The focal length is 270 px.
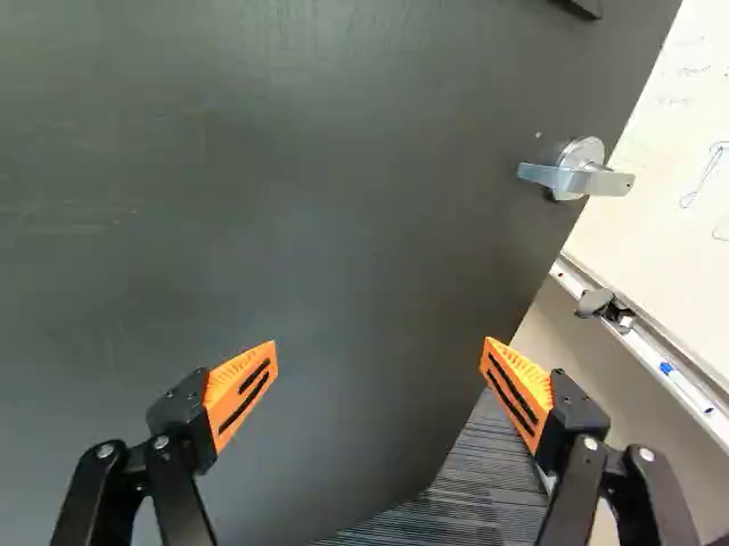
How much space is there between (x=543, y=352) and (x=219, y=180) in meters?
1.195

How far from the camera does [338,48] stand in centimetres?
19.0

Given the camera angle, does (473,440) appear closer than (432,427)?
No

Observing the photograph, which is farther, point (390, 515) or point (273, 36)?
point (390, 515)

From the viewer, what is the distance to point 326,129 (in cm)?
21.4

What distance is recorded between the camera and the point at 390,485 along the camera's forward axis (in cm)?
68.5

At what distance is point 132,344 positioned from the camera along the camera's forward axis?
9.42 inches

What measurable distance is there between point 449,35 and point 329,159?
0.137 m

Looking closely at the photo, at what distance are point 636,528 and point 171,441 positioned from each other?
0.552ft

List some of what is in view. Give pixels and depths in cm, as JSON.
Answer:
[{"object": "whiteboard", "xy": [671, 172], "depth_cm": 60.7}, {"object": "silver handle", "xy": [579, 172], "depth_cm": 27.7}]

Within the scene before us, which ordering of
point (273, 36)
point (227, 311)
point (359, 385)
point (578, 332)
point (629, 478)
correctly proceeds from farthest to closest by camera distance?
point (578, 332)
point (359, 385)
point (227, 311)
point (273, 36)
point (629, 478)

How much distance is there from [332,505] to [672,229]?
99.3cm

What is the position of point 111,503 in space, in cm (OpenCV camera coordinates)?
(-8.8, 7.4, 8.5)

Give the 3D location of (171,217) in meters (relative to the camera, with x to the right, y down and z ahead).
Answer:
(-0.154, -0.049, 0.203)

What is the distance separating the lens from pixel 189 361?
0.272 meters

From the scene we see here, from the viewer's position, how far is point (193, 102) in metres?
0.175

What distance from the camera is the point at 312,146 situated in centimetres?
21.6

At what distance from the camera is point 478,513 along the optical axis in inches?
31.85
